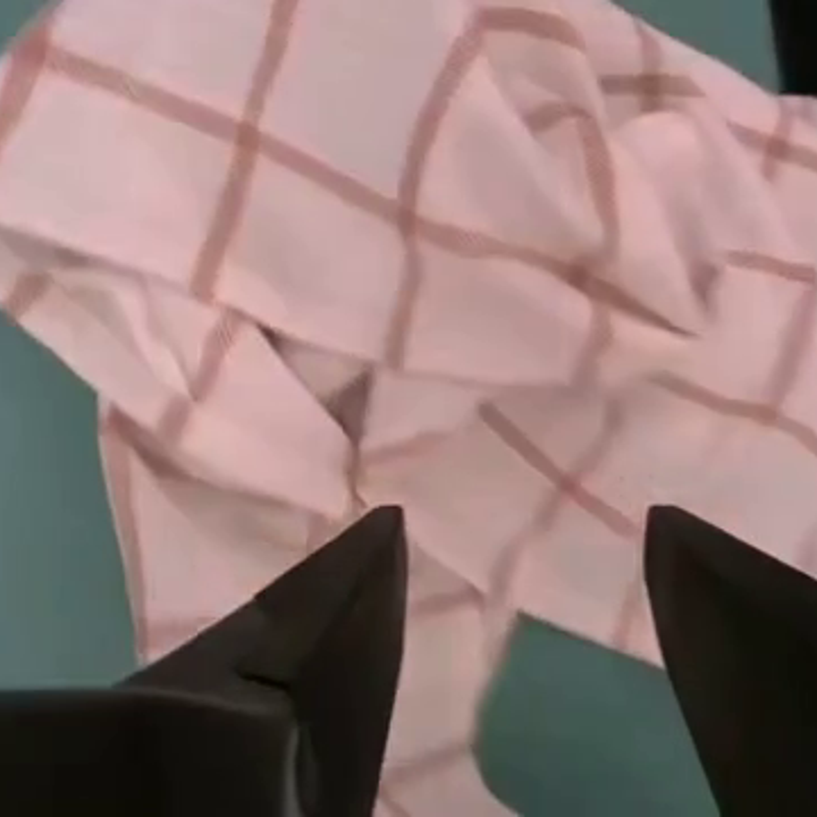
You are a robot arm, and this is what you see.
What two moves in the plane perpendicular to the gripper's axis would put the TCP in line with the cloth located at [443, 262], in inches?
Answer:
0.6 in to the left; 1.0 in up.
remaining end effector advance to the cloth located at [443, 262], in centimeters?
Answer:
Approx. 11.1 cm.
